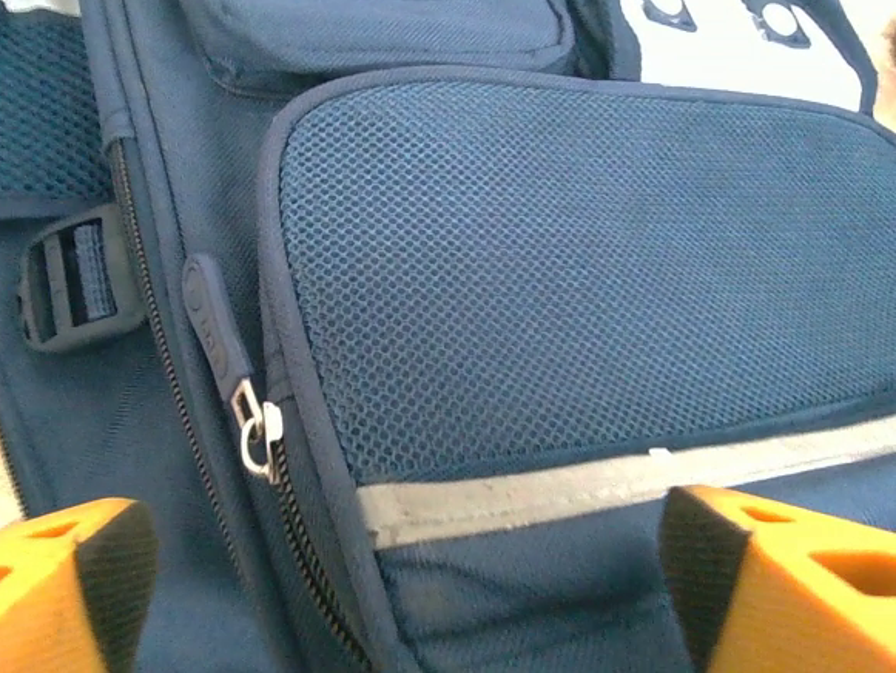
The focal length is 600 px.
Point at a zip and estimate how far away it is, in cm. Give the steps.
Location: (222, 324)
Endpoints: (193, 254), (337, 637)
Size in the image = √((337 - 193)² + (637 - 254)²) = 409 px
Actual size ≈ 7.2 cm
Distance from the camera = focal length × actual size / size in the image = 600 × 7.2 / 409 = 10.6 cm
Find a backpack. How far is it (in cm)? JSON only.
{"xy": [387, 255], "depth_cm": 11.1}
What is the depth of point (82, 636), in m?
0.075
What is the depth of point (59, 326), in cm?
13.7
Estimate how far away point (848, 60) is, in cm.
23.0
